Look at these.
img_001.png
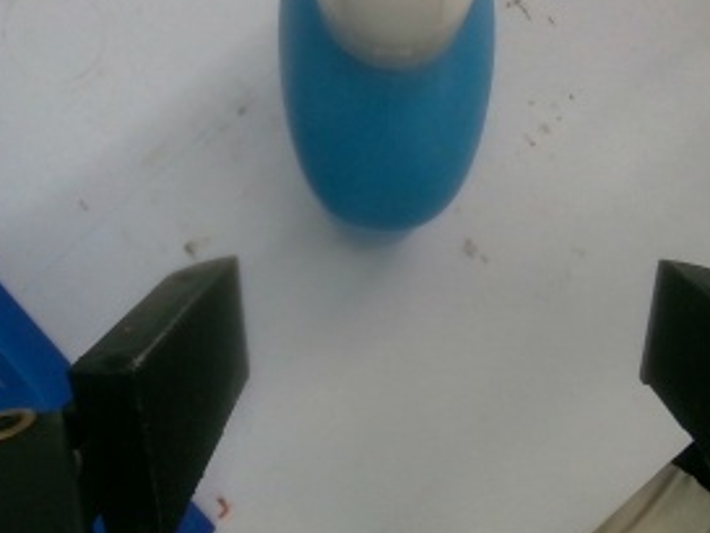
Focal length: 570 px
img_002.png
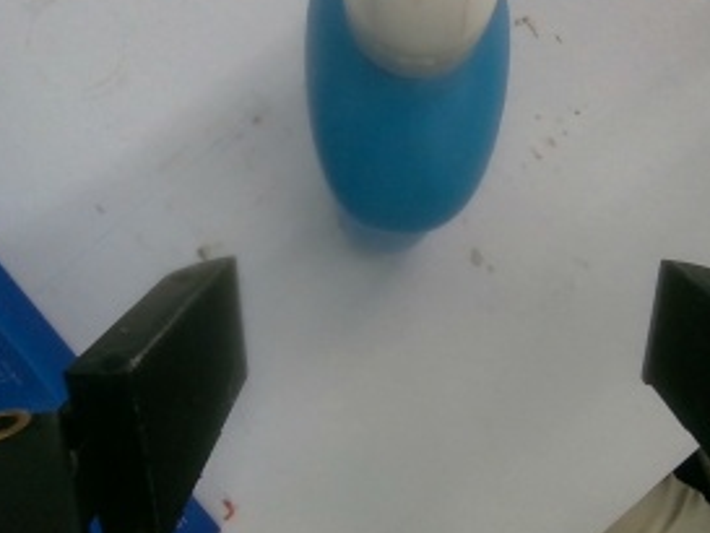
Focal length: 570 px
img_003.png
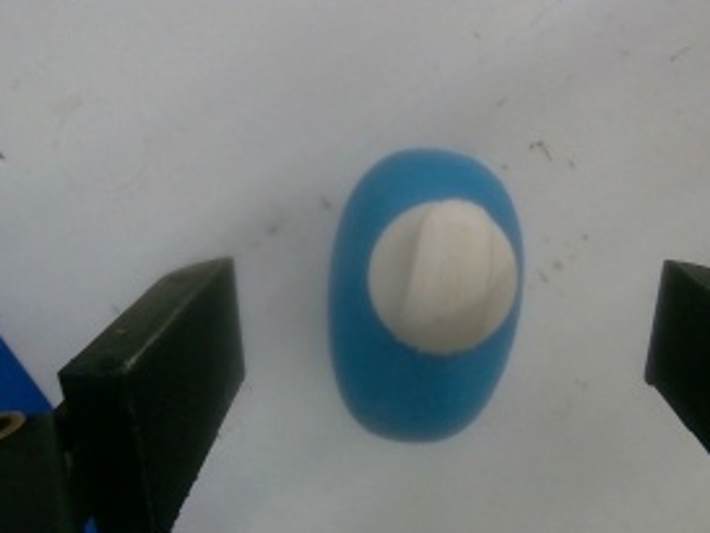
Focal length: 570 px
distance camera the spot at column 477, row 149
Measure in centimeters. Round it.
31

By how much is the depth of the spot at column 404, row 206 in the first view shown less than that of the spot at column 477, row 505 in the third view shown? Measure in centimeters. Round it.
16

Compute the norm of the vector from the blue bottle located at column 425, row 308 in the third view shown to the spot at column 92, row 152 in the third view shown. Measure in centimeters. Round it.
26

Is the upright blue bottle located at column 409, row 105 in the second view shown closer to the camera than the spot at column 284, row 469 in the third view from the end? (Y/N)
Y.

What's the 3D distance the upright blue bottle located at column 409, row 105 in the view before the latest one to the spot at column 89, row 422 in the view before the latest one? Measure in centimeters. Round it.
9

